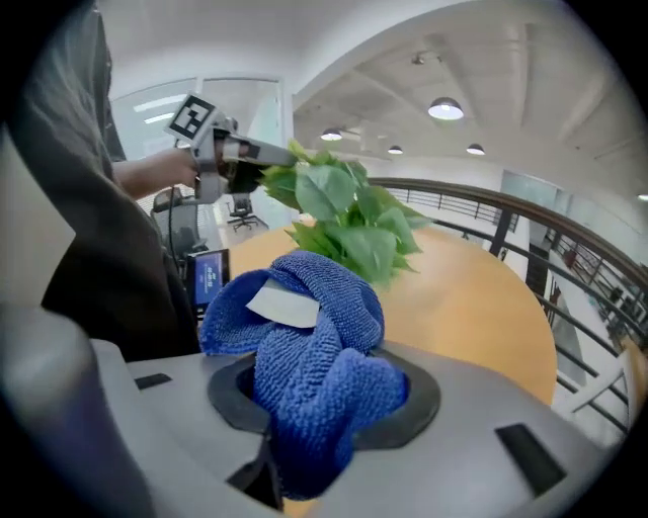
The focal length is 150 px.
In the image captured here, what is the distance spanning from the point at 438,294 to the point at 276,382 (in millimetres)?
335

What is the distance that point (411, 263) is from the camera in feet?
1.25

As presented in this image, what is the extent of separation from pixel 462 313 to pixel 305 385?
0.32 metres

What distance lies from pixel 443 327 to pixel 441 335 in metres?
0.02

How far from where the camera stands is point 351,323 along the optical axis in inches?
2.52

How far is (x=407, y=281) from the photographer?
31.6 centimetres

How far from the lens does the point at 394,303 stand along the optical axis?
0.871 feet

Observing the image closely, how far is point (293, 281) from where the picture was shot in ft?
0.25

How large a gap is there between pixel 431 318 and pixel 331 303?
0.25m

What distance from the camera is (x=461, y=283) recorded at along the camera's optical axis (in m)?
0.29

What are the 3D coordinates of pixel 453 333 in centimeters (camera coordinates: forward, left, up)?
(19.0, -20.6, -11.9)

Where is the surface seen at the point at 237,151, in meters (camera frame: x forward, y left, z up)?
(0.133, 0.096, 0.118)

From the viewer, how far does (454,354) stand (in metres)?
0.16

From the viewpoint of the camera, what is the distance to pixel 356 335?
63 millimetres

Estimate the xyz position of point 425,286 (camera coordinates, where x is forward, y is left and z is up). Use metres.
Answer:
(0.296, -0.218, -0.059)

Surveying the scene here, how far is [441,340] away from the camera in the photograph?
18.3 cm
